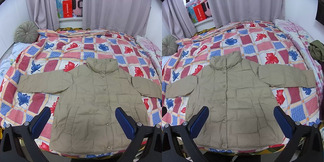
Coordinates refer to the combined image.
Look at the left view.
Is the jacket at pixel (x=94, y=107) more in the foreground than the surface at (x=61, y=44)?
yes
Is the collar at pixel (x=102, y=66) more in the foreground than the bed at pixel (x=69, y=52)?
yes
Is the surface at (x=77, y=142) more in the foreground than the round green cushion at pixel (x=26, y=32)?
yes
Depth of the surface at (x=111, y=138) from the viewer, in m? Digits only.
0.262
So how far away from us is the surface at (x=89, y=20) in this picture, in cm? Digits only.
80.6
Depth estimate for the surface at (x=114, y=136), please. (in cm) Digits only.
26.7
